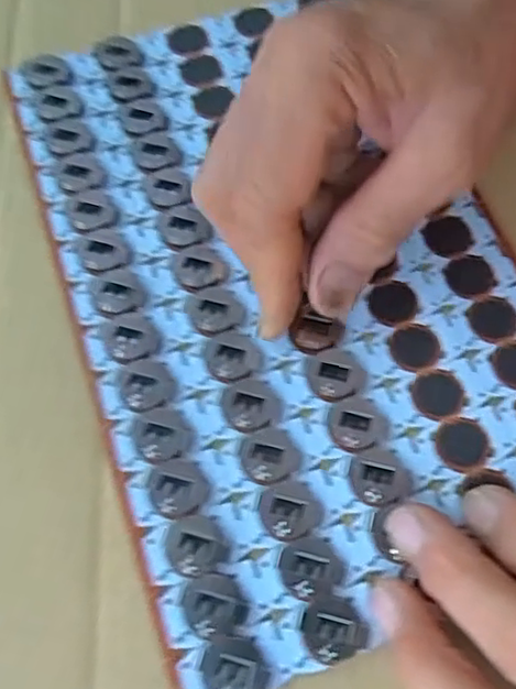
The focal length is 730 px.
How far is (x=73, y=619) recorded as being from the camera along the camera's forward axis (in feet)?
0.722

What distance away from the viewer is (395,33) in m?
0.198

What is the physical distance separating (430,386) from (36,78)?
197mm

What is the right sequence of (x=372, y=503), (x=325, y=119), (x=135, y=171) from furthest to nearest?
(x=135, y=171)
(x=372, y=503)
(x=325, y=119)

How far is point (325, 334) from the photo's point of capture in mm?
249

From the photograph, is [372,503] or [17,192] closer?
[372,503]

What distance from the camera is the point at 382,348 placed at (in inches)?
9.78

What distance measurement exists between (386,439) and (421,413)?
0.61 inches

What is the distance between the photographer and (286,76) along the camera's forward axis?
0.198 meters

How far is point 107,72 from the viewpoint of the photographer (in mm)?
296

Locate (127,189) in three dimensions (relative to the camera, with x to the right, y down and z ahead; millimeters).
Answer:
(-49, -59, 277)

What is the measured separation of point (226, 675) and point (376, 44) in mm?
179

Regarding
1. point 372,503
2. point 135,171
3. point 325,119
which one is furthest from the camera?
point 135,171

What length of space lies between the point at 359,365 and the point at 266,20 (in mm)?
165

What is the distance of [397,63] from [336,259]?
6.0 cm

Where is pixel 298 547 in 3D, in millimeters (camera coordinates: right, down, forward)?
(12, 60, 221)

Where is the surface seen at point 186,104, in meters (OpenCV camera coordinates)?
(-0.029, -0.097, 0.293)

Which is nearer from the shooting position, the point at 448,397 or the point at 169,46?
the point at 448,397

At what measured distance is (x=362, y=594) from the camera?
21.7cm

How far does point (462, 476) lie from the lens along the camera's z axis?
0.230 meters

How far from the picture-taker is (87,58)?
30.0cm

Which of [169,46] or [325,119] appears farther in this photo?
[169,46]

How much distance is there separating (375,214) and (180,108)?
0.379 feet
